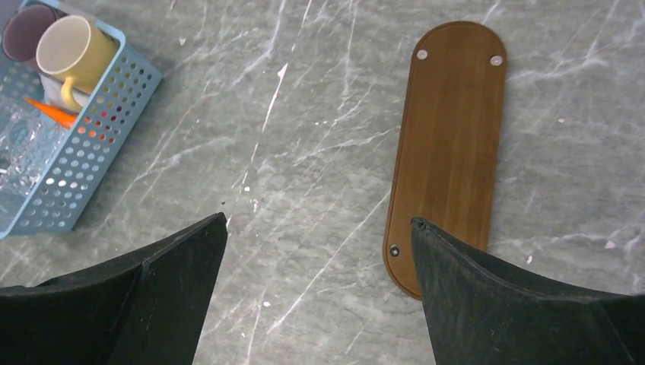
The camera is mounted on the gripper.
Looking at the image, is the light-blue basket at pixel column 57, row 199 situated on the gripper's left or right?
left
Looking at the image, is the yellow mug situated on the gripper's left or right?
left
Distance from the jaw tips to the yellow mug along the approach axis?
roughly 11.8 in
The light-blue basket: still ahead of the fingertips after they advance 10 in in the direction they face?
no
